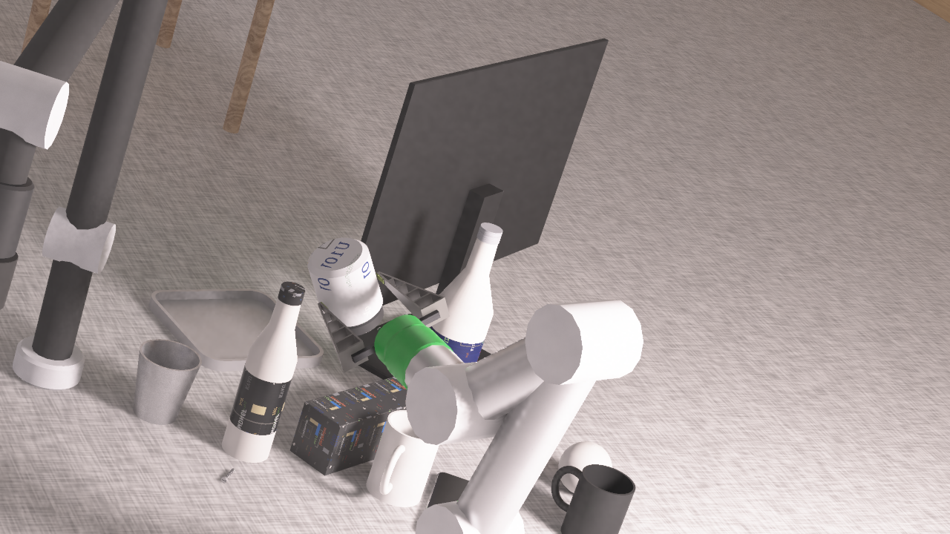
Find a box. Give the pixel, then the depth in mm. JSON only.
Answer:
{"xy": [346, 425], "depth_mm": 2480}

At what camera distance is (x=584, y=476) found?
251.4 cm

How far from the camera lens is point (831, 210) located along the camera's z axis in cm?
409.7

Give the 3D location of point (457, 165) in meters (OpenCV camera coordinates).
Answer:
(-0.023, -0.137, 2.684)

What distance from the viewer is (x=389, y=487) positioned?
2.465m

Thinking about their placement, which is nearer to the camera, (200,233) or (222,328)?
(222,328)

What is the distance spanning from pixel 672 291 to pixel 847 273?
51.3 cm

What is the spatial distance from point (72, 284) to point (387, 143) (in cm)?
128.2

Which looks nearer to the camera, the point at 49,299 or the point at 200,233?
the point at 49,299

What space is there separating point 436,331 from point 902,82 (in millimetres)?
2952

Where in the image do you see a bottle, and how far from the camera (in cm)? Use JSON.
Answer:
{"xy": [265, 381], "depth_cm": 242.6}

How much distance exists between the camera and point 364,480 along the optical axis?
2518 mm

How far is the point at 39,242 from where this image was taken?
9.347 feet

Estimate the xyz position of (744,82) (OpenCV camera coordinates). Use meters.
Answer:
(0.645, -0.441, 4.790)

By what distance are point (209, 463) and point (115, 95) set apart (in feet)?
1.508

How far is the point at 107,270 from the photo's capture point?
9.301 ft

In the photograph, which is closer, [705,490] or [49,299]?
[49,299]

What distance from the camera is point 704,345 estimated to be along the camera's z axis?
324.6 cm

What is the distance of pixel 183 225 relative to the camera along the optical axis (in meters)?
3.055
